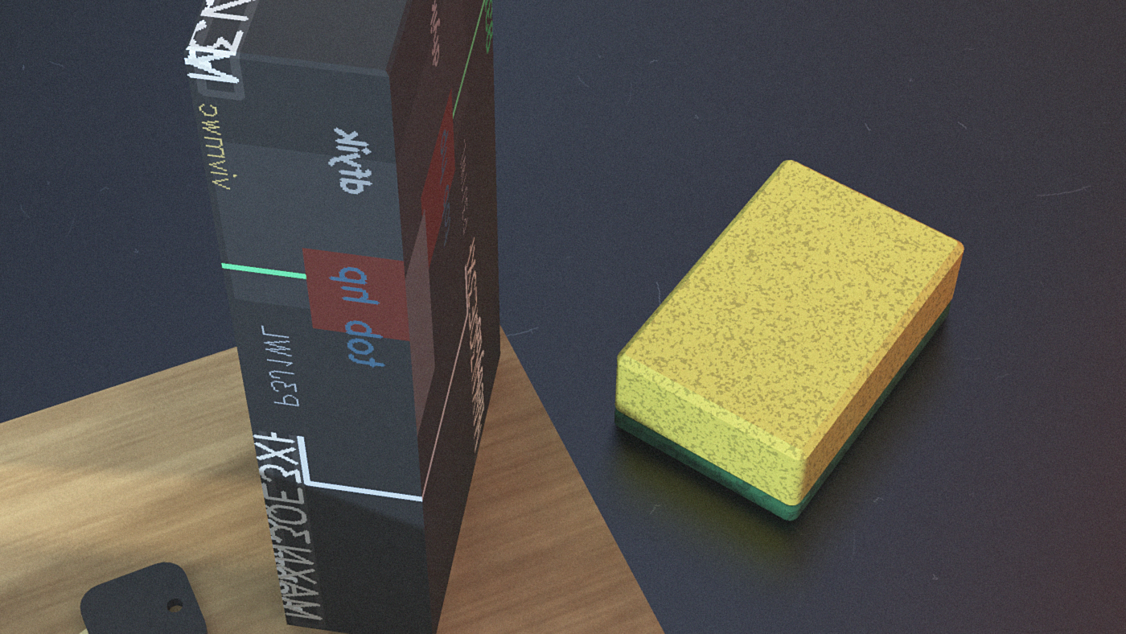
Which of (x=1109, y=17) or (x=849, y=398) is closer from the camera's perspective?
(x=849, y=398)

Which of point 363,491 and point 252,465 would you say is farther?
point 252,465

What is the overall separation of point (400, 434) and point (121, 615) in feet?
0.373

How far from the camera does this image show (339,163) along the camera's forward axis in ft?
1.289

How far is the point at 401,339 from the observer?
1.415ft

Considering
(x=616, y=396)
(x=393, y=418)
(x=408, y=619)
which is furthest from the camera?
(x=616, y=396)

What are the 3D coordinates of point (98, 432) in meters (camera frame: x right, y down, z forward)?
(-0.124, 0.031, 0.567)

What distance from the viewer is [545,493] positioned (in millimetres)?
556

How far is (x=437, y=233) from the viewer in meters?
0.449

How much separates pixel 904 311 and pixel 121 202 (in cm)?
22.8

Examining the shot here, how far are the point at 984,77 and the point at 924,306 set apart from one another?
4.71 inches

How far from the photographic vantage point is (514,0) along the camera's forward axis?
0.674 meters

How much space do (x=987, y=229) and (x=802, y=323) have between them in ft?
0.294

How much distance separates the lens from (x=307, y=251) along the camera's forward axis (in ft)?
1.359

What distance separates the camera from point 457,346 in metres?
0.499

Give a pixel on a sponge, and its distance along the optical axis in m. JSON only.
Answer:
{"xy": [786, 337], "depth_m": 0.551}

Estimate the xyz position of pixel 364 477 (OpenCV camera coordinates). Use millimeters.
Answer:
(-44, 36, 473)

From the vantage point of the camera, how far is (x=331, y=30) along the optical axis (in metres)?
0.379
